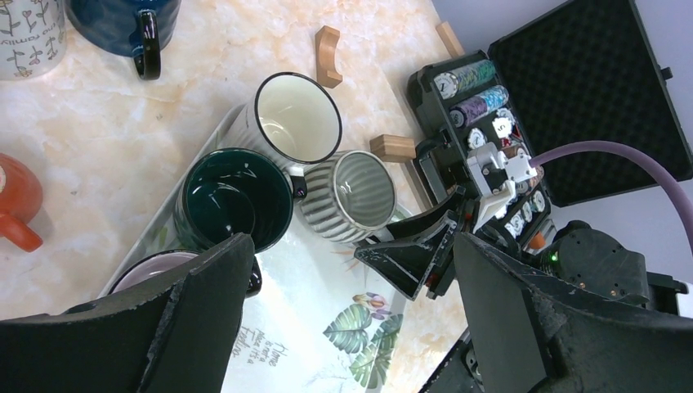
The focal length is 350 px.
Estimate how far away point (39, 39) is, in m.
0.26
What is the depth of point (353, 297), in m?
0.43
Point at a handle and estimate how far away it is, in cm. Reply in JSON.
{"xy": [148, 60], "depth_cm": 30.7}
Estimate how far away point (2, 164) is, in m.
0.23
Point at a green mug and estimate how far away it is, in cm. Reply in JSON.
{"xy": [234, 196], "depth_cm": 35.6}
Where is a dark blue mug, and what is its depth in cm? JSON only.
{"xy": [126, 26], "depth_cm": 29.9}
